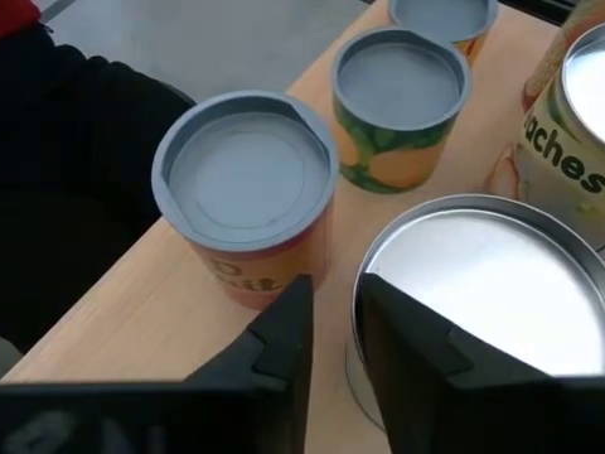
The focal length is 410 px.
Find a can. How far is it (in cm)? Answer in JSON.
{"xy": [245, 172], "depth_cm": 14.3}
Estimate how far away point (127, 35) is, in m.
1.527
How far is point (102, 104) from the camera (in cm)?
53.3
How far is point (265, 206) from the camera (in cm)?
13.6
